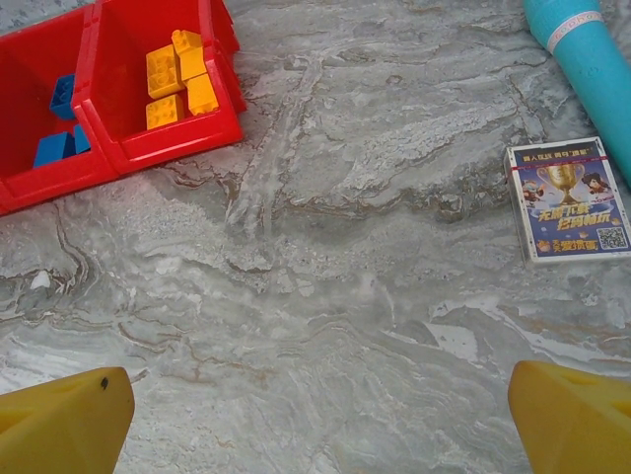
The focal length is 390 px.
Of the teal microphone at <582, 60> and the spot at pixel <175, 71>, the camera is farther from the spot at pixel <175, 71>.
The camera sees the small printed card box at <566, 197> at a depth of 253 mm.
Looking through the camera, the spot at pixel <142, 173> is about 379 mm away.
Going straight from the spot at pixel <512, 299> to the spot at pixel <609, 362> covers 62 mm.
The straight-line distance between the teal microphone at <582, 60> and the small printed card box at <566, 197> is 111 mm.
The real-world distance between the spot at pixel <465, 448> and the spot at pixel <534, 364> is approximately 176 mm.
